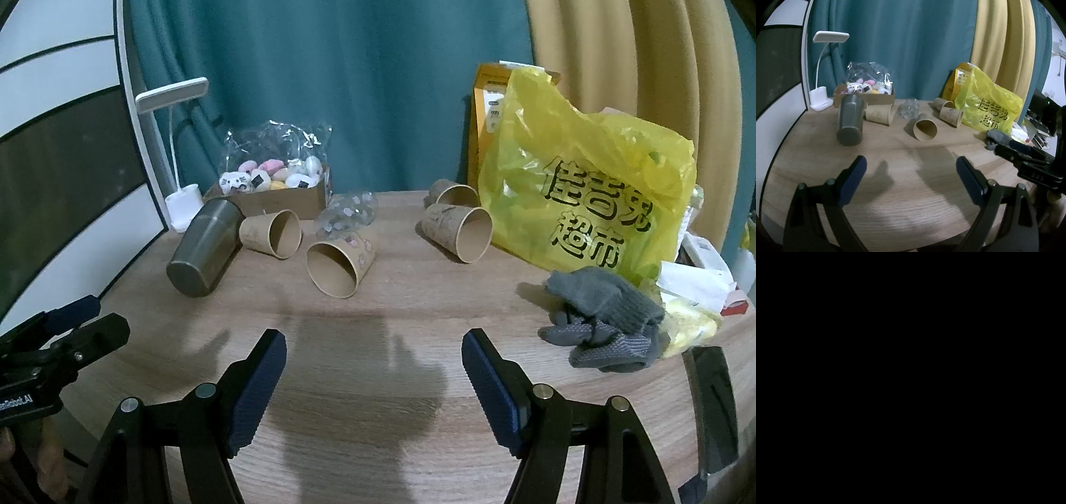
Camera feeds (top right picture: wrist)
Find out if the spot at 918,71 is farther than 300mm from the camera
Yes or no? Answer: yes
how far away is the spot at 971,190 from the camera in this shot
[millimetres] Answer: around 74mm
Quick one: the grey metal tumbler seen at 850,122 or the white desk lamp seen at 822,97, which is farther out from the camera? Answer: the white desk lamp
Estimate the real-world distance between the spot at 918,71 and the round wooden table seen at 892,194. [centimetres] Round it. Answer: around 53cm
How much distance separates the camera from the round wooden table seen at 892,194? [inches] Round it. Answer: around 8in
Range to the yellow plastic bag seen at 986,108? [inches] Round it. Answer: around 18in
